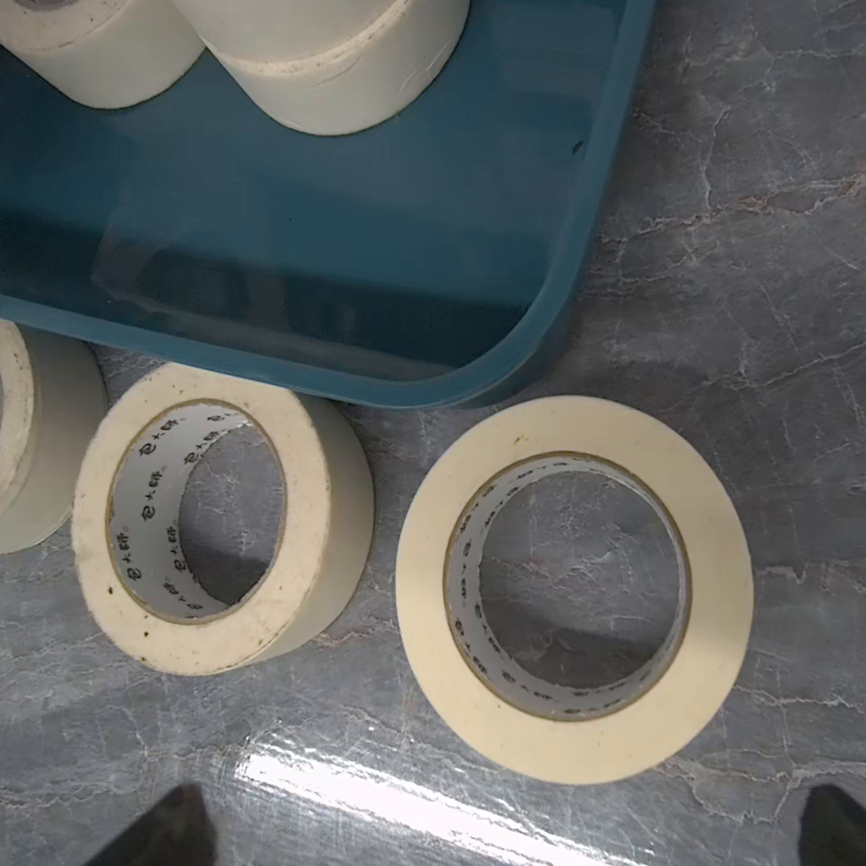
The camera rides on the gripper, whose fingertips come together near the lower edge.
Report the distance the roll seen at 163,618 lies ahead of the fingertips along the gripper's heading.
about 11.8 centimeters
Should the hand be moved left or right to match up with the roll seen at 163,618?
left
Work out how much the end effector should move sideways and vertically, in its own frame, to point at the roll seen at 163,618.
left by 12.8 centimeters, down by 5.7 centimeters
